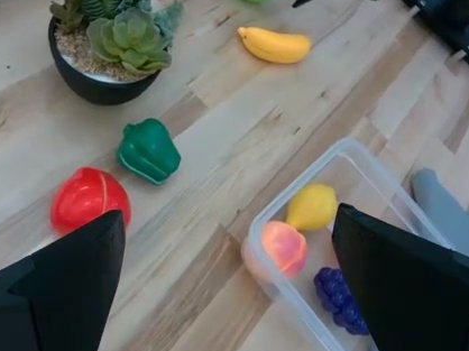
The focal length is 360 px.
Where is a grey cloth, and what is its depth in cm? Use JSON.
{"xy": [460, 225], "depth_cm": 42.3}
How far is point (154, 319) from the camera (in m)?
0.291
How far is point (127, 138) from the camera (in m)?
0.309
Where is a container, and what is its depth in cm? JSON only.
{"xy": [342, 175], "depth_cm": 42.1}
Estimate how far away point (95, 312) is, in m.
0.084
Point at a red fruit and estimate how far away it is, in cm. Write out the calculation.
Position in the image: (91, 195)
Opposite edges: (53, 203), (127, 195)
Span in pixels = sqrt((127 - 53)**2 + (203 - 195)**2) = 74 px
Physical span ~ 5.4 cm
Depth = focal length * physical span / span in pixels = 360 * 5.4 / 74 = 26.3 cm
